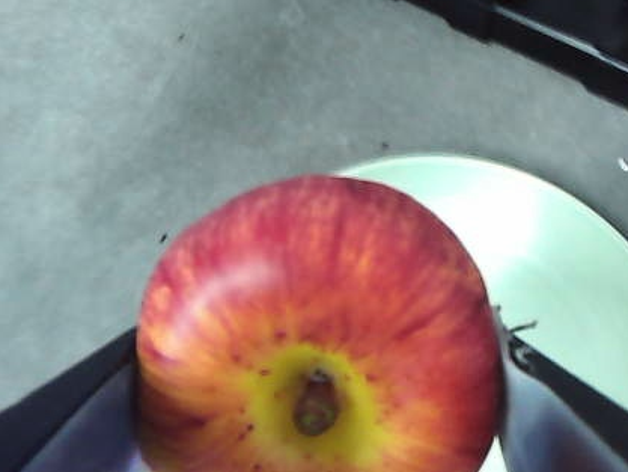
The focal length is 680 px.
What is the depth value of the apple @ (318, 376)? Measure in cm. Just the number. 11.3
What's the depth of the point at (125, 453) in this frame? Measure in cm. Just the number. 11.4
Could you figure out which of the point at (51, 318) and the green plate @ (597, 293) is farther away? point at (51, 318)
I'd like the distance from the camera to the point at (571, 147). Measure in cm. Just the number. 30.7
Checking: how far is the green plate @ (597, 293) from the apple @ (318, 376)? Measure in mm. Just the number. 194
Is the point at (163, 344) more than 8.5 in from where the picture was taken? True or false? false
